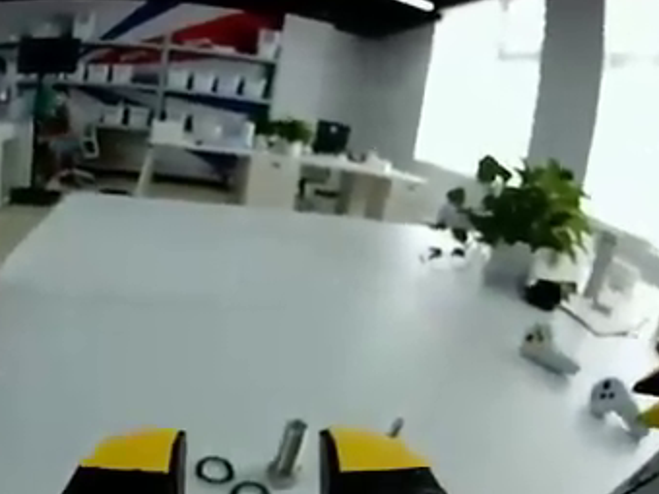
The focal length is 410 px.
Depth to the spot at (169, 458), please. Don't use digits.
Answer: eight centimetres
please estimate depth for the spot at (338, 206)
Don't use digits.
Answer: four hundred fifty-eight centimetres
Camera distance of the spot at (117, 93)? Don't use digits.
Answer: four hundred sixty-six centimetres
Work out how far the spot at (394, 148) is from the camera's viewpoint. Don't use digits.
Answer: five hundred nine centimetres
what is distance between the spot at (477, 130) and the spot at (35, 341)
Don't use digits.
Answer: three hundred ninety-two centimetres
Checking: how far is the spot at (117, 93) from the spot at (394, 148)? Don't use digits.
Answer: three hundred seventy-one centimetres
